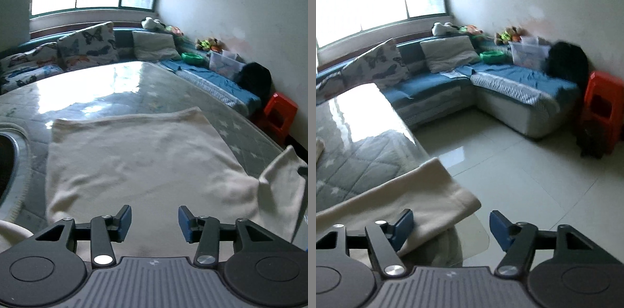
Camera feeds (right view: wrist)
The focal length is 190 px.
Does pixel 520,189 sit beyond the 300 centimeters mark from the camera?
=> No
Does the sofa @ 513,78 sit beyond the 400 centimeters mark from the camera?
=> No
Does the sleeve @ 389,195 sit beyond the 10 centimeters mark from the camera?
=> Yes
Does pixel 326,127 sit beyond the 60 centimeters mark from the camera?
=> No
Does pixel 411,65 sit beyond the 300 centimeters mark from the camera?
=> No
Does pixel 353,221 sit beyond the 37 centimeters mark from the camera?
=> No
